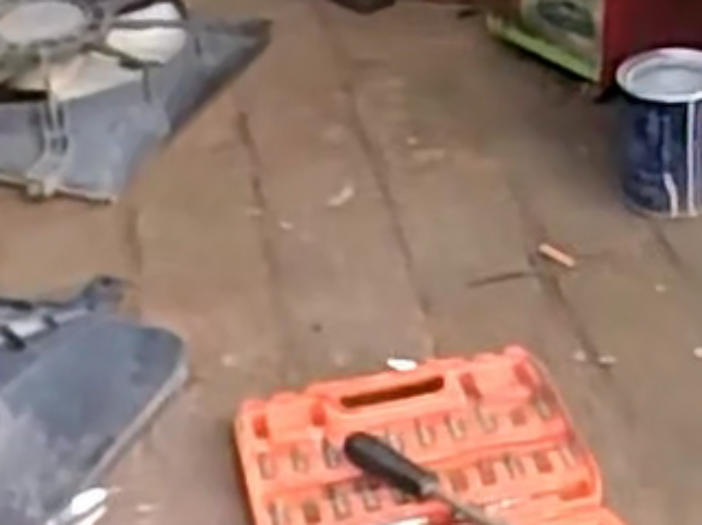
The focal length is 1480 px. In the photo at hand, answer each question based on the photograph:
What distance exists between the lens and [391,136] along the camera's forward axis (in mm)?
1533

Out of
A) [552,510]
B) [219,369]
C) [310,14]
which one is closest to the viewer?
[552,510]

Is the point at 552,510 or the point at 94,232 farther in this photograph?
the point at 94,232

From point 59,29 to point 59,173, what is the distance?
0.679 feet

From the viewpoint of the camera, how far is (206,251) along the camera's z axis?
1.386 meters

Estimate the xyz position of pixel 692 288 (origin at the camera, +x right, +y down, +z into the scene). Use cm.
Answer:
(30.2, 2.4, 128.9)

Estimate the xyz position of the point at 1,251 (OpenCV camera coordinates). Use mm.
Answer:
(-315, -11, 1399)

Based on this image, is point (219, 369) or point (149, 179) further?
point (149, 179)

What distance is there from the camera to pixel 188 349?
3.978ft

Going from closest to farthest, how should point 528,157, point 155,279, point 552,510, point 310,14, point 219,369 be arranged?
point 552,510 → point 219,369 → point 155,279 → point 528,157 → point 310,14

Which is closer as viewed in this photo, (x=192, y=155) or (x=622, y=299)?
(x=622, y=299)

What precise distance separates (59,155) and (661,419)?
0.658m

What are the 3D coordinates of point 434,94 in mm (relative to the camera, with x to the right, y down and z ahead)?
(91, -183, 1610)

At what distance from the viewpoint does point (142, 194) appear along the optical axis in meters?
1.469

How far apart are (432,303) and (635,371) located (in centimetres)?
20.5

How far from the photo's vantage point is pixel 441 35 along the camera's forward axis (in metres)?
1.713

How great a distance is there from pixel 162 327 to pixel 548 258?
352 millimetres

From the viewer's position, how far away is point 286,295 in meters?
1.339

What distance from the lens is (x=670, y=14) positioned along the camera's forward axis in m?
1.351

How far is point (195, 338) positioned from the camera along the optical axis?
4.165ft

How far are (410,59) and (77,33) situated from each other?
1.176 ft

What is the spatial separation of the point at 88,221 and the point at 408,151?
32.1 centimetres

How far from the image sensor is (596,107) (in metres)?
1.540
